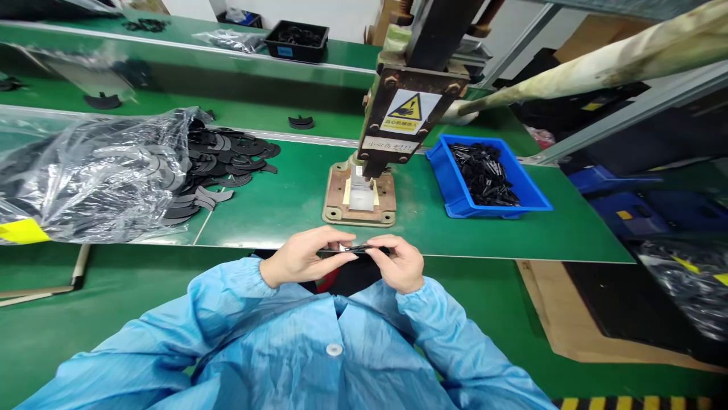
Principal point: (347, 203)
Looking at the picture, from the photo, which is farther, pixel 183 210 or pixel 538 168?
pixel 538 168

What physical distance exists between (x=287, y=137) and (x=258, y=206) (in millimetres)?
310

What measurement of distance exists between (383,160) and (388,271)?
235 millimetres

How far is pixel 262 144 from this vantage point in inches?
20.35

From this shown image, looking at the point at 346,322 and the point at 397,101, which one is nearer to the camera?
the point at 397,101

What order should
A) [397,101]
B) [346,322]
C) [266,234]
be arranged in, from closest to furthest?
[397,101] < [346,322] < [266,234]

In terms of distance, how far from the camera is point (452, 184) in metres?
0.47

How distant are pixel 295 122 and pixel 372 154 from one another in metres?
0.46

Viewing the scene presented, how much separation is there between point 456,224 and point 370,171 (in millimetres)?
323

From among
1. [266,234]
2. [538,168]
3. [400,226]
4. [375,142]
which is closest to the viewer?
[375,142]

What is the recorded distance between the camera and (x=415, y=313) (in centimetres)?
29.8

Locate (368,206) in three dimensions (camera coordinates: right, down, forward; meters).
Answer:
(0.044, 0.007, 0.377)

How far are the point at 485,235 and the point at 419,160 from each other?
13.42 inches

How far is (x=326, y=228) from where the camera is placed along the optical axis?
27.2 cm

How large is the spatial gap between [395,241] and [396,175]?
0.31 m

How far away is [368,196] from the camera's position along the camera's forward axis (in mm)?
388

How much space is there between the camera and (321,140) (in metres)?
0.56

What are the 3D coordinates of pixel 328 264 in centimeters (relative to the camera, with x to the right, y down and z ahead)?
(-2.7, 11.8, 26.2)

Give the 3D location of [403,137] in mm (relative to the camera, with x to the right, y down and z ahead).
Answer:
(70, -110, 225)

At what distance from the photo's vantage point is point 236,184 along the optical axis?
1.450 feet

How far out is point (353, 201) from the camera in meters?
0.38

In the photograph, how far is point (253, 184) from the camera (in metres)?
0.45

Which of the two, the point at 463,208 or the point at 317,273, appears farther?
the point at 463,208
